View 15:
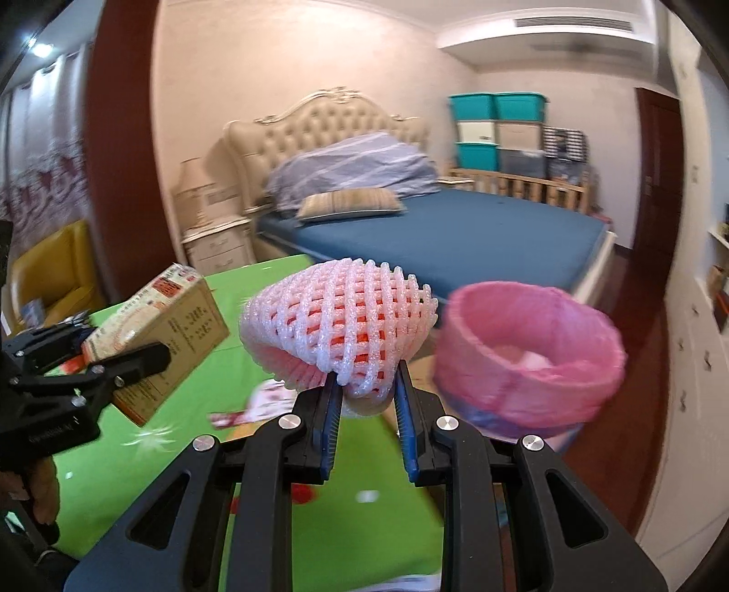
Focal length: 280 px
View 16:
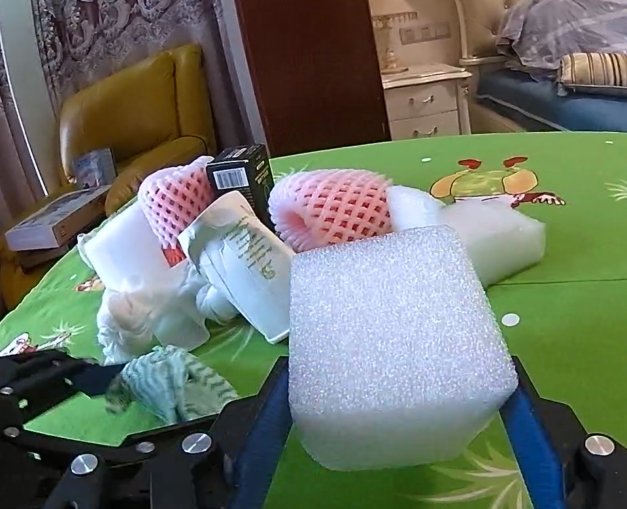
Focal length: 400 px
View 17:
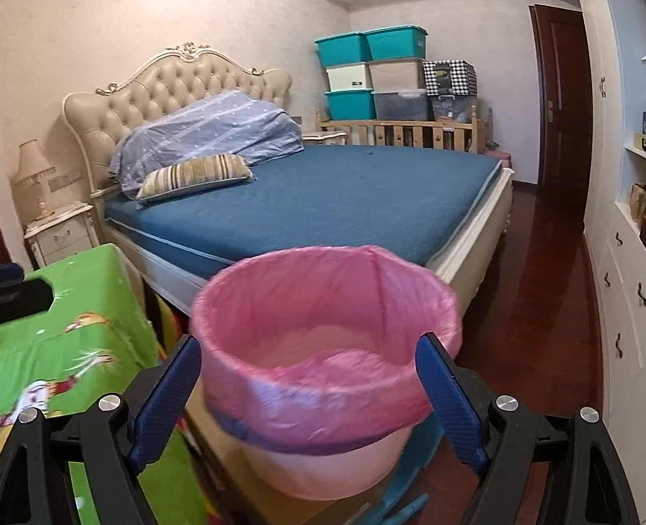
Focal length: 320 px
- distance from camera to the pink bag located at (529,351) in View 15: 15.5 inches
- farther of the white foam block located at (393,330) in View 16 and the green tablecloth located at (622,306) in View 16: the green tablecloth
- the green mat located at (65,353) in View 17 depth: 9.3 inches
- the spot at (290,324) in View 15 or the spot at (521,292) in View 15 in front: the spot at (290,324) in View 15
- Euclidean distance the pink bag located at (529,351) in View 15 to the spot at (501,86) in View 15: 169.0 inches
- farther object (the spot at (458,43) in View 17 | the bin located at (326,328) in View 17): the spot at (458,43) in View 17
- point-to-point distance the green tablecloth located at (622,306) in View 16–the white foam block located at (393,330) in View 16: 6.5 inches
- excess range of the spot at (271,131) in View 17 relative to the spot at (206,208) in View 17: 34.5 inches
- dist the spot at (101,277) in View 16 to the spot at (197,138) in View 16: 56.3 inches
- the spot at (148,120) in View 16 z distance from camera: 61.3 inches
